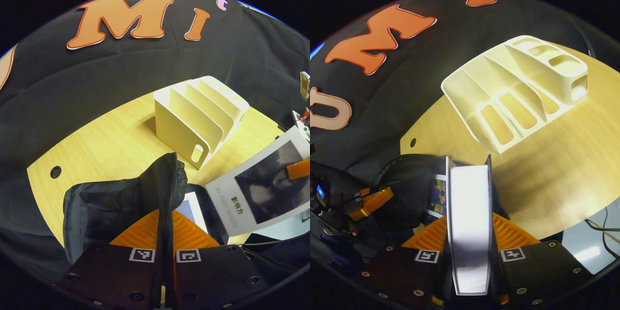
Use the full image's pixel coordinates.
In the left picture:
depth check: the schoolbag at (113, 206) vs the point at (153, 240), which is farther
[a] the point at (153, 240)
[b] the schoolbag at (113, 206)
[b]
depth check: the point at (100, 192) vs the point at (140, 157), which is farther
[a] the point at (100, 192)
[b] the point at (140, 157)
[b]
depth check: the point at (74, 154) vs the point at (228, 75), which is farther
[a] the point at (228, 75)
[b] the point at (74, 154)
[a]
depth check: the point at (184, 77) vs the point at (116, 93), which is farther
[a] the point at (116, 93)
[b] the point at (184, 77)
[b]
